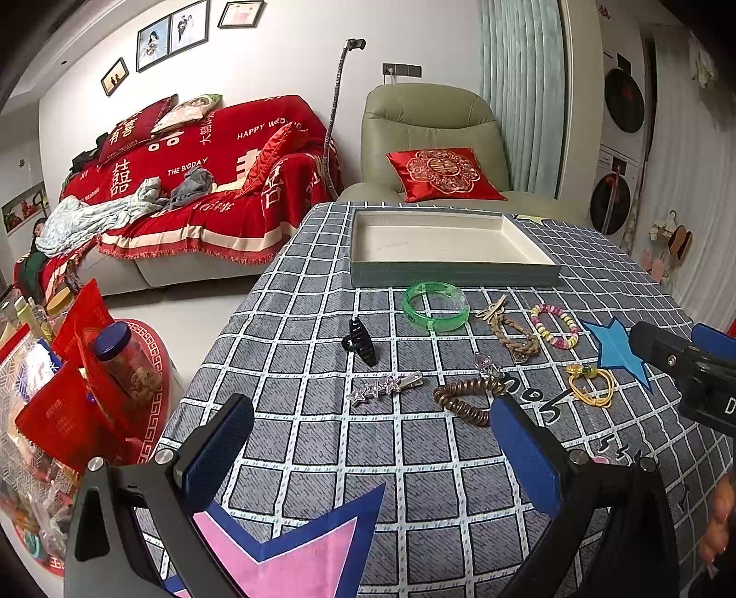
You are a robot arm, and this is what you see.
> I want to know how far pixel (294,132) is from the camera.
Around 98.6 centimetres.
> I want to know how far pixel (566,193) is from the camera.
Around 113.6 centimetres.
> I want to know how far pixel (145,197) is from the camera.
Around 109.8 centimetres.
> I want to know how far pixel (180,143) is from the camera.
Around 124.2 centimetres.
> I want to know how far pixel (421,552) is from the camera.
Around 12.5 centimetres.
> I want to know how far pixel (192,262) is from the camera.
Around 108.5 centimetres.
